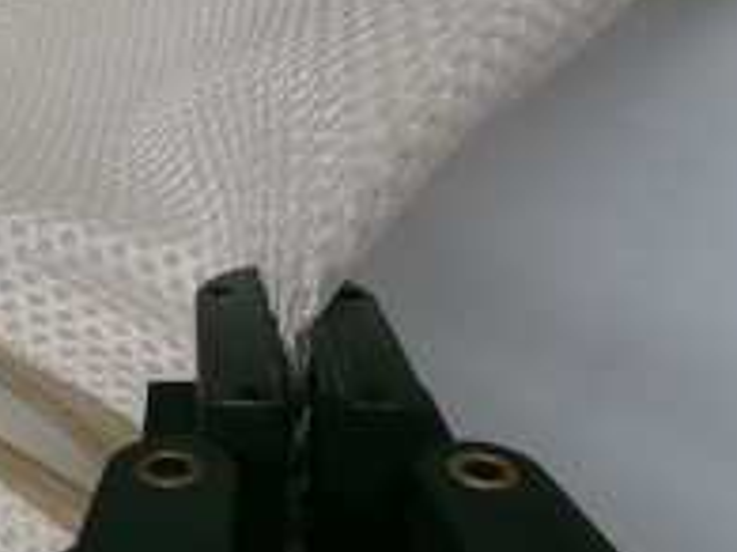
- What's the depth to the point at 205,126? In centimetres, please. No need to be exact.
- 17 cm
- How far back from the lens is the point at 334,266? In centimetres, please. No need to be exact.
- 11 cm
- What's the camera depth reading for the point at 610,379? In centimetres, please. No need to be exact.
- 19 cm
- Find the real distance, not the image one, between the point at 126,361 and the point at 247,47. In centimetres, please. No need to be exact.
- 9 cm
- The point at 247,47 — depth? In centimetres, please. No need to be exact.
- 18 cm
